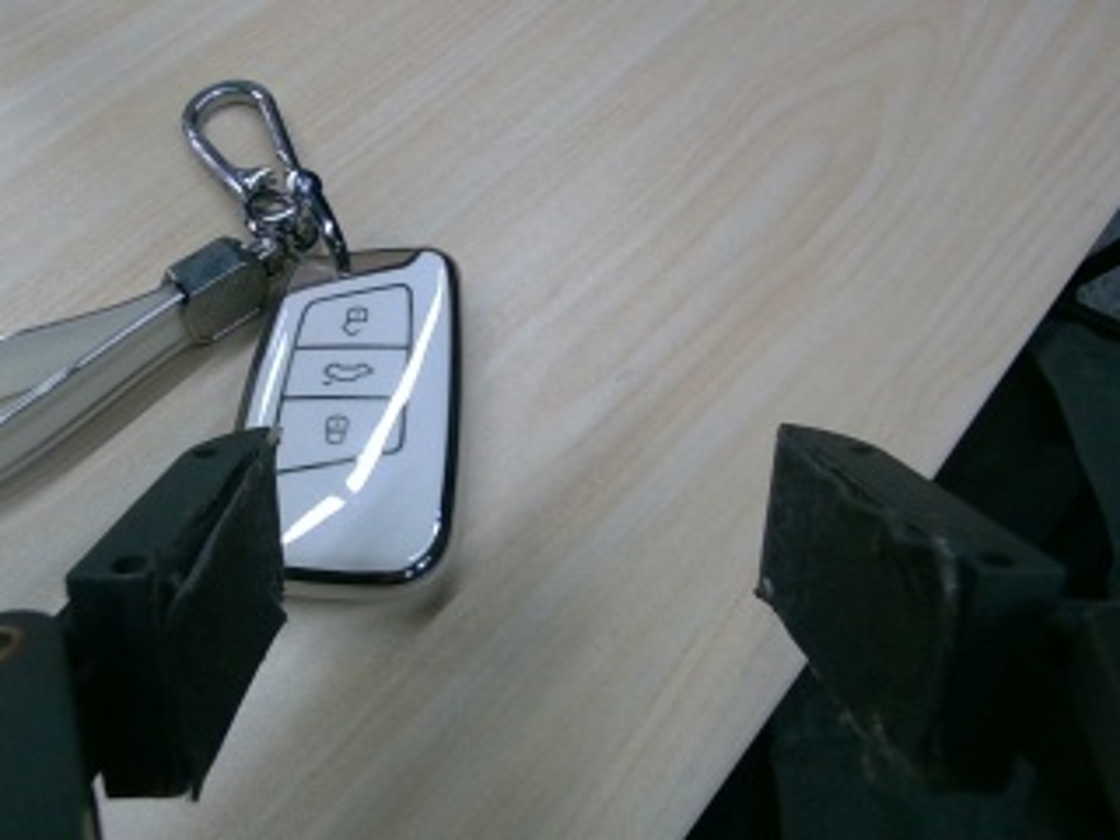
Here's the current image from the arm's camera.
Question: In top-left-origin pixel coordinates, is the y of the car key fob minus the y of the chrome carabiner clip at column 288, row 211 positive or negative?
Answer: positive

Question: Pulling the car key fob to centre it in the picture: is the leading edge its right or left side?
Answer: right

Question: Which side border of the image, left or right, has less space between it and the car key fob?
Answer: left

